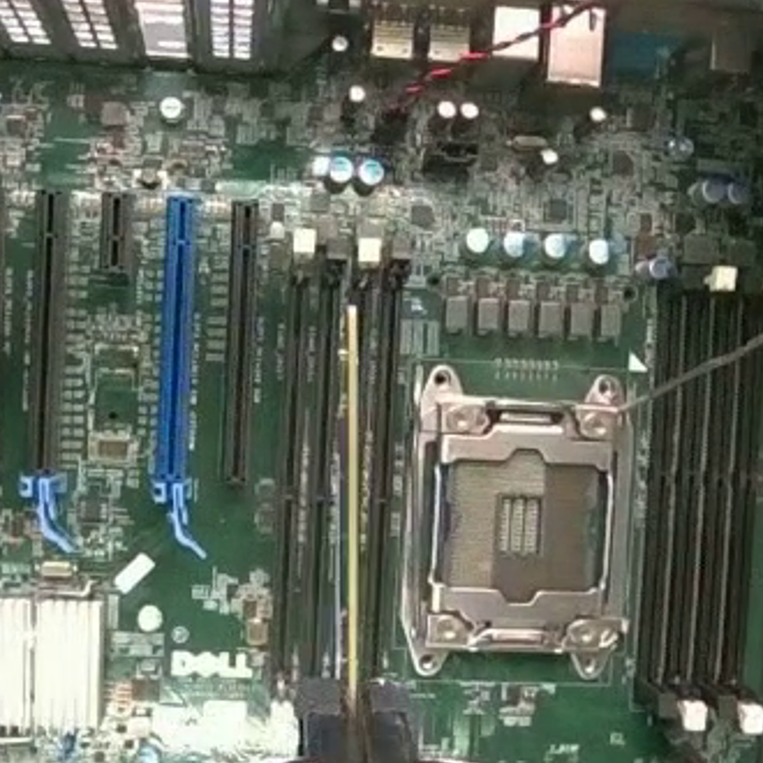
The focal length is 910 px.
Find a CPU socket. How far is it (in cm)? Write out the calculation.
Position in the image: (516, 484)
Edges: (512, 651), (521, 402)
Size in pixels = sqrt((521 - 512)^2 + (651 - 402)^2) = 249 px
True size: about 8.3 cm
Distance from the camera = focal length * true size / size in pixels = 910 * 8.3 / 249 = 30.3 cm
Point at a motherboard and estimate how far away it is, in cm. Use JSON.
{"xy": [445, 477], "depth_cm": 30.1}
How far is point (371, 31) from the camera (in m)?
0.28
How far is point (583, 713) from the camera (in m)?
0.31
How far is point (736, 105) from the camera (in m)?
0.31
